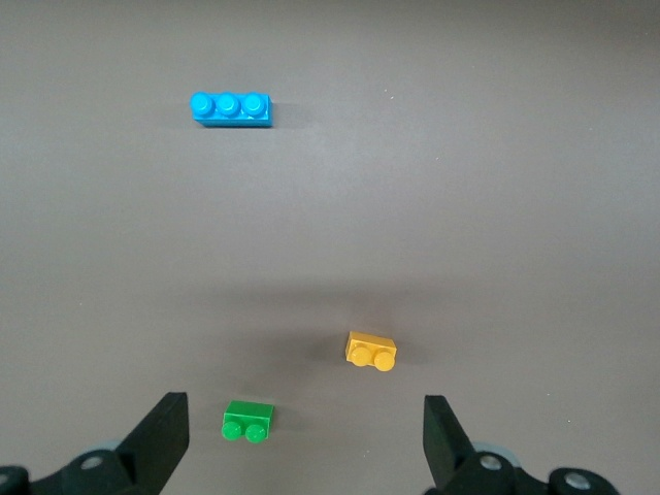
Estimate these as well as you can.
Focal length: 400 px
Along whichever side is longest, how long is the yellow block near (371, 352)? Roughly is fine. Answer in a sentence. It's 7 cm long.
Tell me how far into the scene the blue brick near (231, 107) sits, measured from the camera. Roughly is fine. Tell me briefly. 48 cm, roughly.
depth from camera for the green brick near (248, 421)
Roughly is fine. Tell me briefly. 53 cm, roughly.
